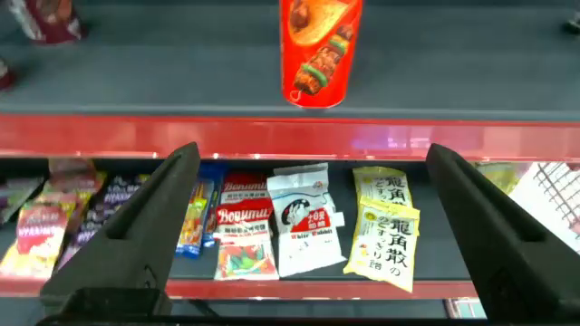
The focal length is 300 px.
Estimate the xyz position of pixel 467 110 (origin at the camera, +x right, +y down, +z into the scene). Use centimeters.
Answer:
(17.1, -5.2, 28.6)

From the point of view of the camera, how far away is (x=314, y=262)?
1.979 ft

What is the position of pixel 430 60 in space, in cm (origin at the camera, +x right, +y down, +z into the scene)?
(17.1, -12.5, 35.8)

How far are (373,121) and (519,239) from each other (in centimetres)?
21.3

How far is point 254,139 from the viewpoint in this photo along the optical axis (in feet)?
0.939

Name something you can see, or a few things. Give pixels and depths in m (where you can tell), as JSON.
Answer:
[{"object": "red can", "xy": [320, 50], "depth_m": 0.243}, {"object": "wire grid", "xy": [557, 186]}]

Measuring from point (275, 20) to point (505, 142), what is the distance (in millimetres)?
338

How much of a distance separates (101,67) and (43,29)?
102 mm

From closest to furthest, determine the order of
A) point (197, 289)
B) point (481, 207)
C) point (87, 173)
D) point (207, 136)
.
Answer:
point (481, 207), point (207, 136), point (197, 289), point (87, 173)

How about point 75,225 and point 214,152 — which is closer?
point 214,152

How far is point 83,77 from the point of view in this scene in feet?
1.084

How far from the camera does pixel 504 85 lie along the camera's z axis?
320 mm

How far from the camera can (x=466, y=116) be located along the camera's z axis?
0.930 feet

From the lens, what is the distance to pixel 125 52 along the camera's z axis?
374 millimetres

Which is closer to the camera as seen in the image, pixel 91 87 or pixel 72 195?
pixel 91 87

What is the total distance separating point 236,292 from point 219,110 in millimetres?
445

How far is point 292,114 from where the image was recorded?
0.934 feet

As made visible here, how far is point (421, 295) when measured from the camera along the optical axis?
60.6cm
